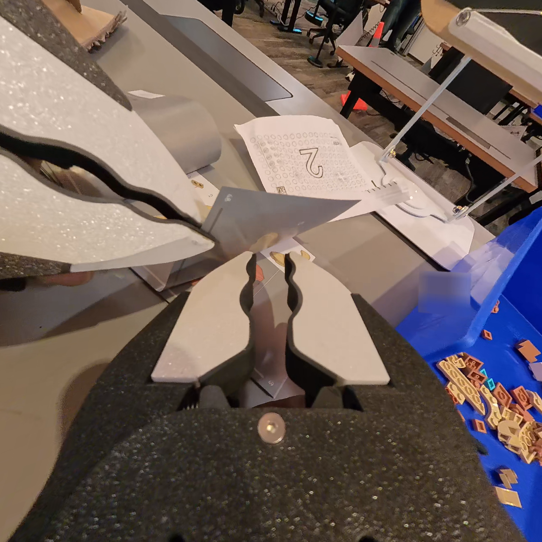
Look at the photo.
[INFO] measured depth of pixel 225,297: 92 millimetres
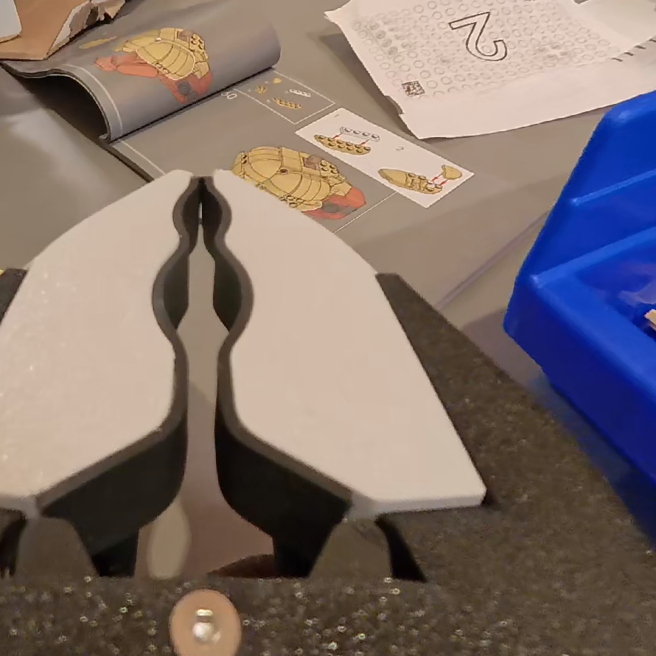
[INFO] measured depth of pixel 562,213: 179 millimetres
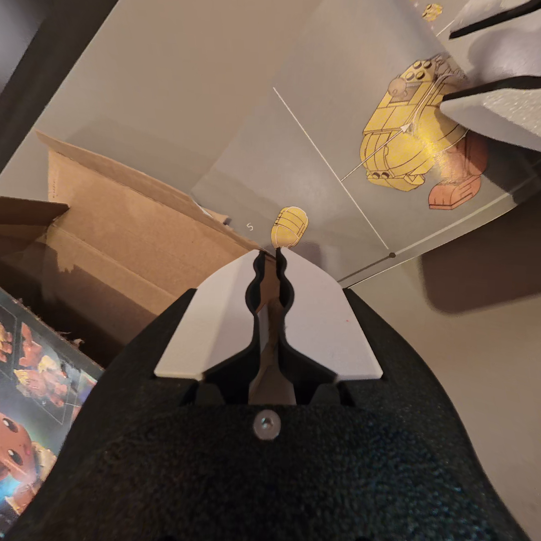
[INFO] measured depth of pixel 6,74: 216 millimetres
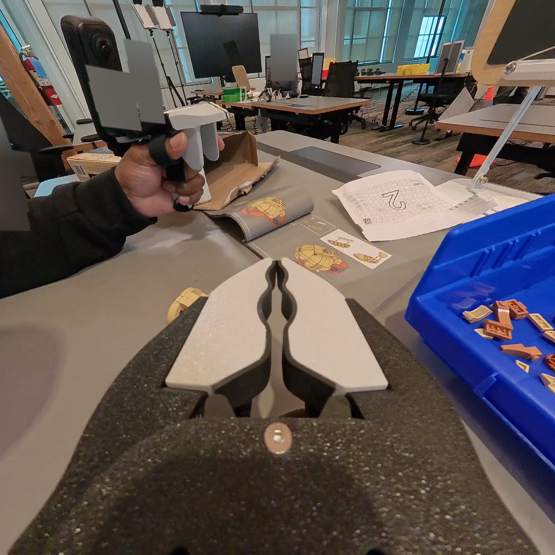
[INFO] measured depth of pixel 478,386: 140 millimetres
